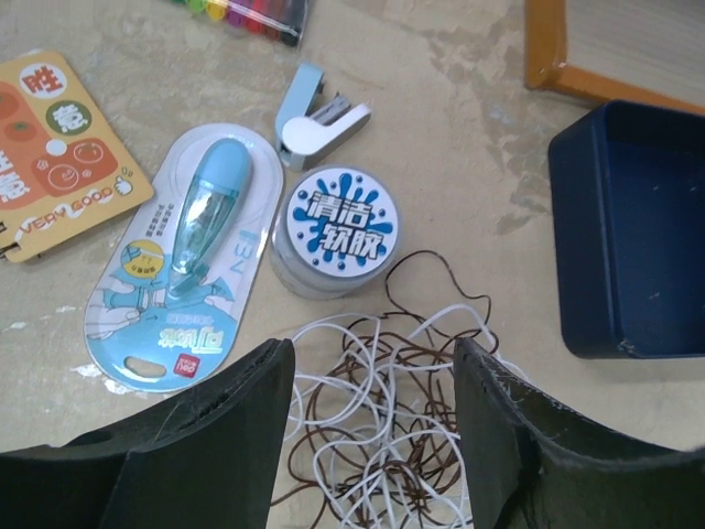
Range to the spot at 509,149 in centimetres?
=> 36.2cm
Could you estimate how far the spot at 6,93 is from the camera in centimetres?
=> 27.9cm
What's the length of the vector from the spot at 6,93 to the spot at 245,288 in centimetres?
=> 16.7cm
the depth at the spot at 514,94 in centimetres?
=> 37.4cm
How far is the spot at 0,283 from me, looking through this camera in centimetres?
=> 27.0cm
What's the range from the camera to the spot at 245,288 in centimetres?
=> 29.5cm
